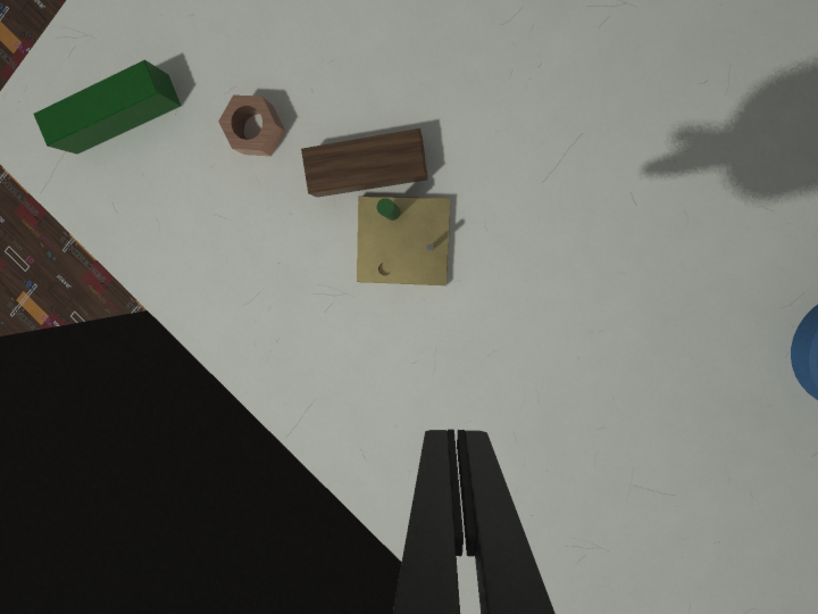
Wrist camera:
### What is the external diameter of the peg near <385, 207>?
about 1.2 centimetres

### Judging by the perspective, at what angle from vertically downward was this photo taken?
about 9 degrees

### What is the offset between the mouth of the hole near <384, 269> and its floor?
about 0.4 centimetres

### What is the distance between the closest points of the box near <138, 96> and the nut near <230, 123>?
about 4.5 centimetres

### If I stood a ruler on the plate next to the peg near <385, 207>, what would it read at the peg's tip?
about 3.6 centimetres

